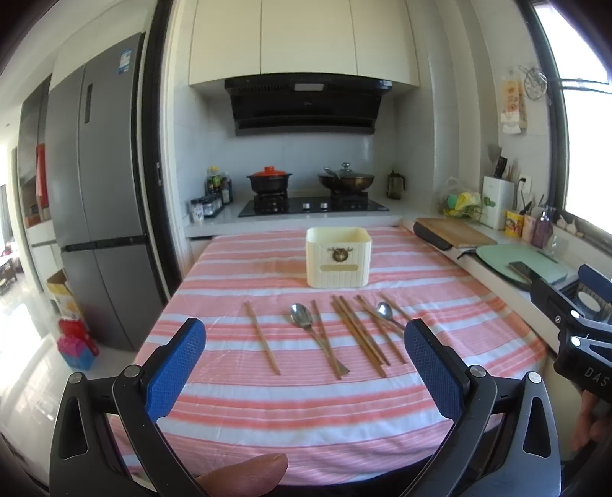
1. Do you know how wide the cream utensil box near (339,254) is, in millimetres? Just the number.
159
2. How far back from the lens is the chopstick near (247,304), in millimetres? Just the number.
542
3. As seen in the photo, which lies farther from the camera: the stove near (279,202) or the large spoon near (300,314)?
stove
